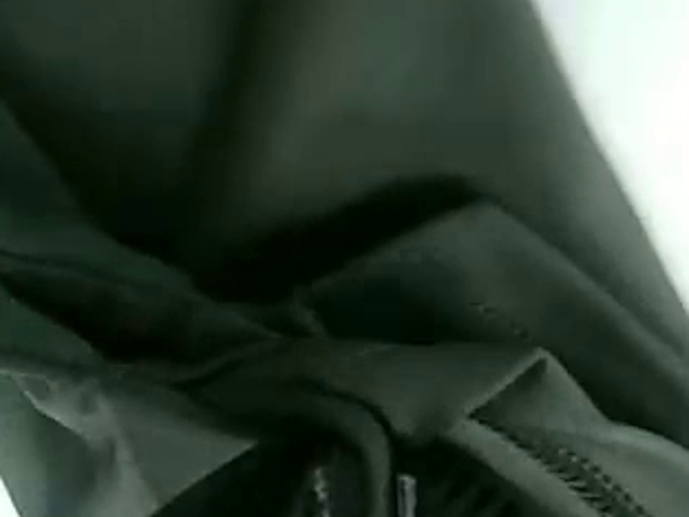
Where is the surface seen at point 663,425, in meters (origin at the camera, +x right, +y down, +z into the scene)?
(0.048, 0.025, 0.147)

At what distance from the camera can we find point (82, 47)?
0.14 meters

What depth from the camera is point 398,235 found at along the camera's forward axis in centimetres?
14.1

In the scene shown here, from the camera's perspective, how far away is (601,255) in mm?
143

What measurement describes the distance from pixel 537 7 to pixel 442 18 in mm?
13

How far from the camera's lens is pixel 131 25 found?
0.450ft

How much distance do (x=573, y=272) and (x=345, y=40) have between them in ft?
0.15

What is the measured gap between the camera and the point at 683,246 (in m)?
0.14

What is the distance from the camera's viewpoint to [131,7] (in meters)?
0.14

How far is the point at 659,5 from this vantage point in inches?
5.21

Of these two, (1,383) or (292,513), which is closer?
(292,513)

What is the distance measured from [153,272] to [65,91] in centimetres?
2.7

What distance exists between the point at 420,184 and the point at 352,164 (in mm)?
10

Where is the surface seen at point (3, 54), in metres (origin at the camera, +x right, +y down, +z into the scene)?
(-0.045, -0.027, 0.138)

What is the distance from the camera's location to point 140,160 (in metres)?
0.14

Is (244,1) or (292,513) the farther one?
(244,1)

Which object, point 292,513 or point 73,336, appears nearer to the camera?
point 292,513

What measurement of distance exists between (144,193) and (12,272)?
2.1 cm

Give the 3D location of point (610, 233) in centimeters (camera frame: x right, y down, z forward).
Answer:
(3.8, -0.4, 14.2)

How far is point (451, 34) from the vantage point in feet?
0.44

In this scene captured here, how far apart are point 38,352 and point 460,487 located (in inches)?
2.51
